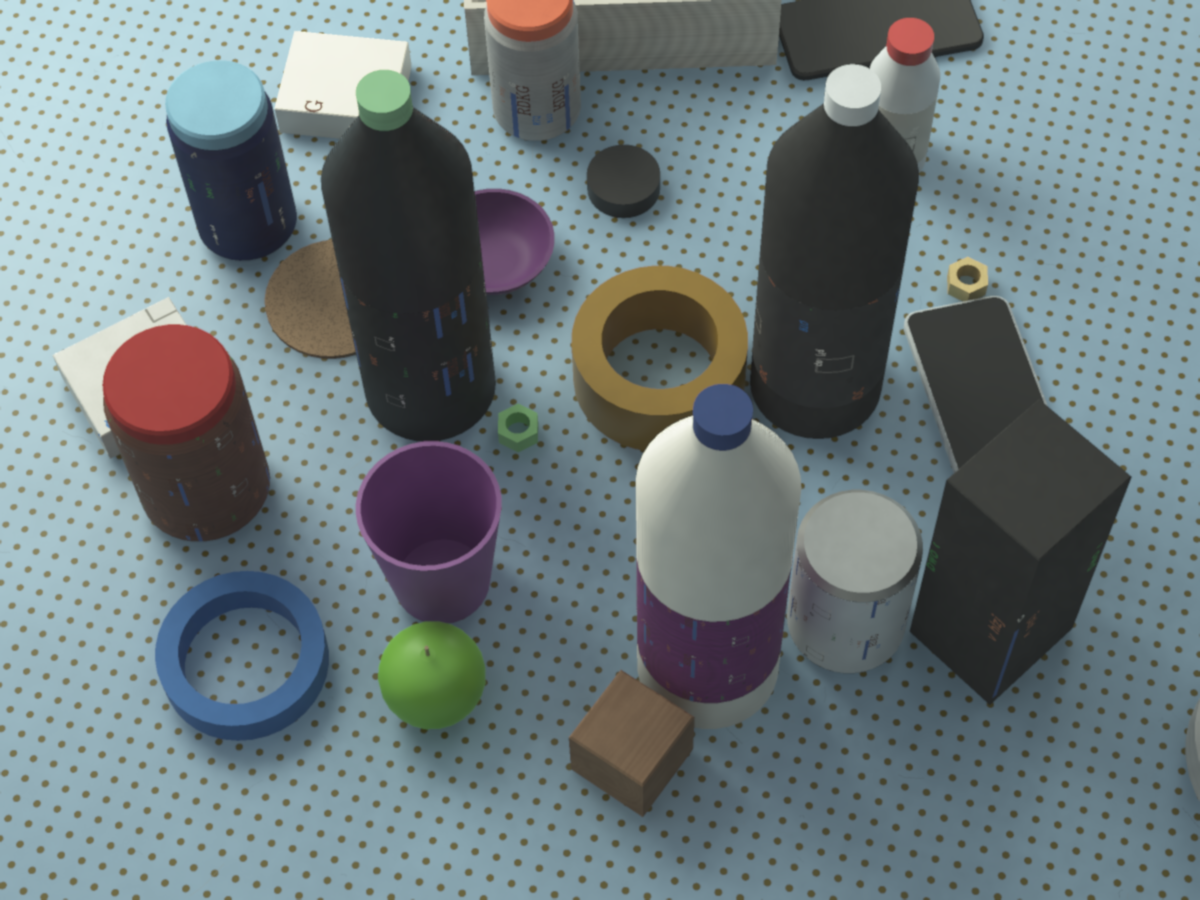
> Distance, the spot at 449,423 to the spot at 864,454?
(A) 1.02 m
(B) 0.53 m
(C) 1.98 m
(D) 0.27 m
(D)
> What's the depth of the nut @ 518,417 in this frame?
(A) 1.48 m
(B) 0.36 m
(C) 0.92 m
(D) 0.58 m
(A)
> Tell me the distance from the viewpoint to the box @ 1016,549.
(A) 0.15 m
(B) 1.22 m
(C) 0.61 m
(D) 0.31 m
(B)
